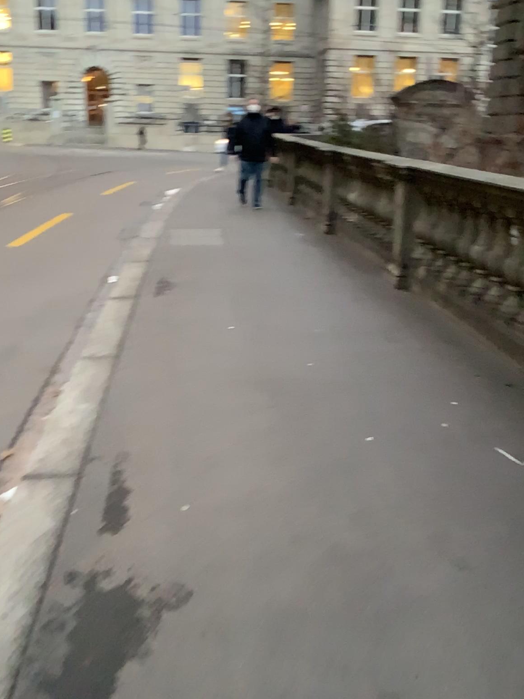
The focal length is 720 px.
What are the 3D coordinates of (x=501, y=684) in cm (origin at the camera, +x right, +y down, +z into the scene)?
(63, 89, 192)

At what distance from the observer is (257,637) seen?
210 cm

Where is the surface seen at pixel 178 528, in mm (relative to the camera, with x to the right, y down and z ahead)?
(-304, 656, 2644)

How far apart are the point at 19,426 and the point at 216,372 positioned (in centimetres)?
112

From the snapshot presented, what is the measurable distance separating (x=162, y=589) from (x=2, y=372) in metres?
2.51

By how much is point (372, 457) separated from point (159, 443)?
0.98 metres

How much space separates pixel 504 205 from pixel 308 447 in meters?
2.14

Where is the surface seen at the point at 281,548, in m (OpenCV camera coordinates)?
(0.07, 0.70, 2.52)

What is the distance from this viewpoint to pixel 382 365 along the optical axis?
13.9 feet

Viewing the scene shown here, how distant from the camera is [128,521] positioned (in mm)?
2687

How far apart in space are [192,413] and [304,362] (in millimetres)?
941

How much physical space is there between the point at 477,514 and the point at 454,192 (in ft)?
9.18

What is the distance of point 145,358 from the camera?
14.4 ft

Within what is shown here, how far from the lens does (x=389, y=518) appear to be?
2694 mm

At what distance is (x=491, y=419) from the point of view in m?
3.54

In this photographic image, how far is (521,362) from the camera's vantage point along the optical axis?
416 centimetres

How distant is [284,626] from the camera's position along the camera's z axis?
214 centimetres

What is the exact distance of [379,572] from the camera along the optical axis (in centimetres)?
238
